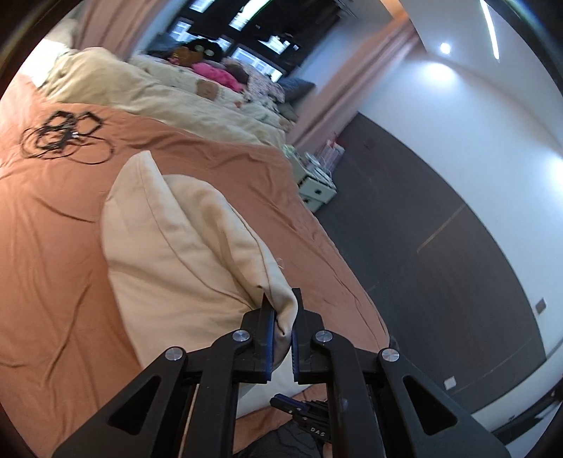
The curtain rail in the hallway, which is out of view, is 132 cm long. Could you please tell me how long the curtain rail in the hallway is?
132 cm
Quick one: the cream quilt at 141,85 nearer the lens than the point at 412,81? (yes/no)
Yes
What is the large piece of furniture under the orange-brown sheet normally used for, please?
Sleeping or resting
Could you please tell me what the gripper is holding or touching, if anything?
The gripper is holding a piece of cream-coloured fabric.
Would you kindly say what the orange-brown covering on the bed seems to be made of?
It seems to be made of woven fabric.
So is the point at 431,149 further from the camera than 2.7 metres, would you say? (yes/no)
No
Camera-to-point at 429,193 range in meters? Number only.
1.33
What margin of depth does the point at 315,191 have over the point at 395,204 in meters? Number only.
0.30
